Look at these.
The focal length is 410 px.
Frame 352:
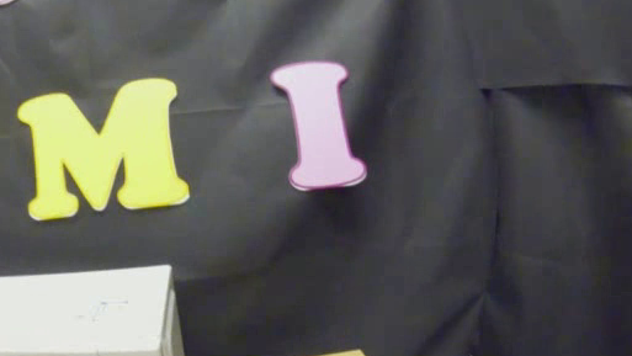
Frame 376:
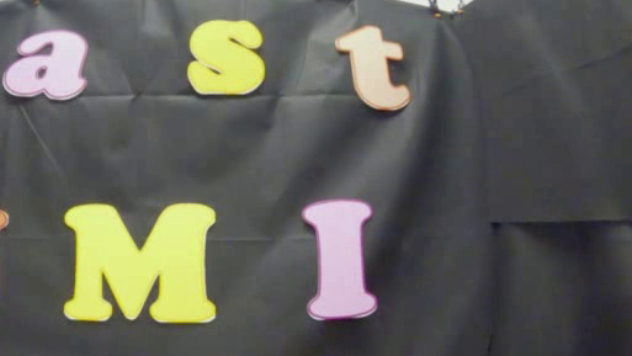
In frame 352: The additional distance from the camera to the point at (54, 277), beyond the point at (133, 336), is 17.5 cm.
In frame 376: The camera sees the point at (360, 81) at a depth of 101.2 cm.
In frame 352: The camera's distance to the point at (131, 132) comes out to 73.9 cm.
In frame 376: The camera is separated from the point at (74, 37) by 84.2 cm.
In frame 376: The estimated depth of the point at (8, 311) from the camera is 62.8 cm.
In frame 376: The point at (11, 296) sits 64.4 cm from the camera.
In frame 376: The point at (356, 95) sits 100.3 cm from the camera.
